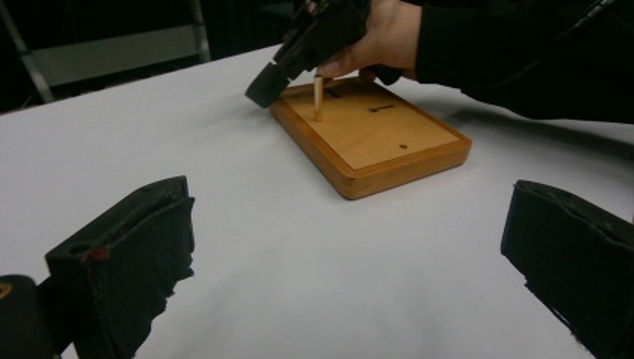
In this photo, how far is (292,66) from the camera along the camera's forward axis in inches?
11.35

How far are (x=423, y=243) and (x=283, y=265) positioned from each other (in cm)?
8.8

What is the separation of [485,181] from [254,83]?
220mm

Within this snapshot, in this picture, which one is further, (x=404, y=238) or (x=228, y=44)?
(x=228, y=44)

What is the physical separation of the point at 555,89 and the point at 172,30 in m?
1.825

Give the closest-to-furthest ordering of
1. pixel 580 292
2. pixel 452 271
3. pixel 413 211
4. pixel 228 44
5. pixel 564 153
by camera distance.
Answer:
pixel 580 292, pixel 452 271, pixel 413 211, pixel 564 153, pixel 228 44

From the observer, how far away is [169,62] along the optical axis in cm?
185.4

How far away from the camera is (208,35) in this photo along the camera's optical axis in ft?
6.481

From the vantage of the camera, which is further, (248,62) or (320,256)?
(248,62)

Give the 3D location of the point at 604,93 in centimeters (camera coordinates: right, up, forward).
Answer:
(22.3, 6.7, 24.9)

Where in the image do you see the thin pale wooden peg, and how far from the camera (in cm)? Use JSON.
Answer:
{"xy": [319, 97], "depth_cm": 28.5}

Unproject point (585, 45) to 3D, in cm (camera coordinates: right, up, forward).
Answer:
(19.9, 10.0, 23.9)

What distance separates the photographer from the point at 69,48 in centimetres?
140.3

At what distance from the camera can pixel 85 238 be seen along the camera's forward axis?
0.199 ft

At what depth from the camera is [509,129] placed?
32.4 centimetres

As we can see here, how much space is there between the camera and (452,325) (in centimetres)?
16.0

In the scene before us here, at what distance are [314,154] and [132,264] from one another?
0.669 feet

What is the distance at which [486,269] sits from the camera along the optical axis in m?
0.187
